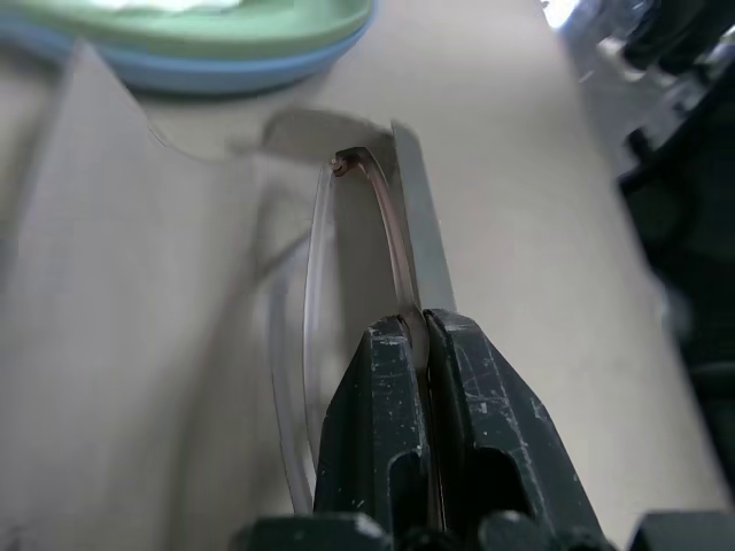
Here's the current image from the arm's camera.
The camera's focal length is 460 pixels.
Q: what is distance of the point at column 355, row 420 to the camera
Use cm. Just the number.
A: 6.6
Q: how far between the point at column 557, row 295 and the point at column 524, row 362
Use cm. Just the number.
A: 3.5
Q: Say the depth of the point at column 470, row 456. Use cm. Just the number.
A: 6.1
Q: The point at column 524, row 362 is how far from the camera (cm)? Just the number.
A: 14.9
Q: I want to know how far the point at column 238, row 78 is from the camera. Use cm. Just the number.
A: 16.1
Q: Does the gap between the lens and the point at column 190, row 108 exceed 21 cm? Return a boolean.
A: false
